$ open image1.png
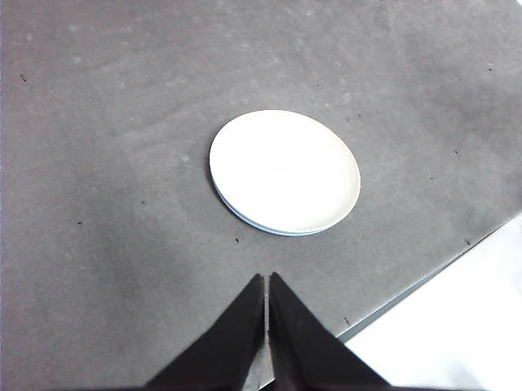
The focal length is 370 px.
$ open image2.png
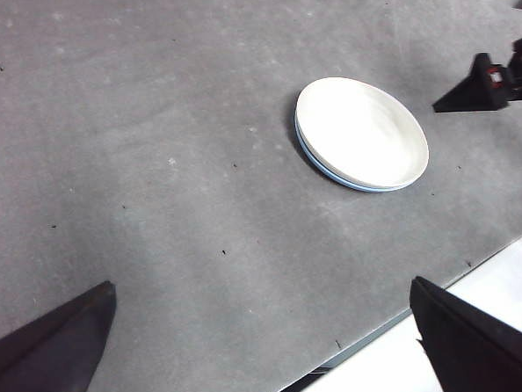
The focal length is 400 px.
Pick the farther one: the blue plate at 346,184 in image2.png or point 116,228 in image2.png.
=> the blue plate at 346,184 in image2.png
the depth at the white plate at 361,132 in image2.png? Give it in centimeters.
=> 58.6 cm
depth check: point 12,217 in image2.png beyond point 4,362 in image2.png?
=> yep
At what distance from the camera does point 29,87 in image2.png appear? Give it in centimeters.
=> 50.6 cm
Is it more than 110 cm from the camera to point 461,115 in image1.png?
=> nope
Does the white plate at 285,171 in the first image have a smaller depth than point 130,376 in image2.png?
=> nope
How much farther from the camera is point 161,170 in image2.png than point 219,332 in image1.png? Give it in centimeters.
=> 40.1 cm
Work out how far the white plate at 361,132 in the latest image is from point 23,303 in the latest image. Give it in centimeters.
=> 46.8 cm
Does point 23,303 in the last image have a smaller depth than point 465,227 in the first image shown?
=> yep
